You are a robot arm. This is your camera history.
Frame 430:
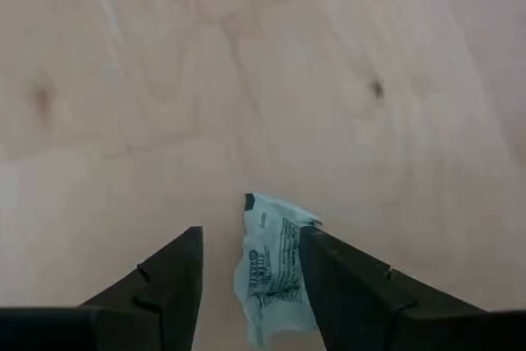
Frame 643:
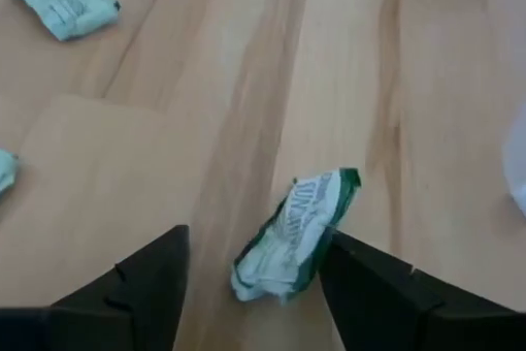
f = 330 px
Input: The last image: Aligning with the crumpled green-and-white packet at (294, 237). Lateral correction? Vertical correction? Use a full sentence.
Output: Aiming the tool tip at the crumpled green-and-white packet at (294, 237) without moving forward requires 1.1 centimeters right and 0.9 centimeters up.
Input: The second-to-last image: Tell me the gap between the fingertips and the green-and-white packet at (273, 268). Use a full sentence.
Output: From the fingertips, the distance to the green-and-white packet at (273, 268) comes to 1.5 centimeters.
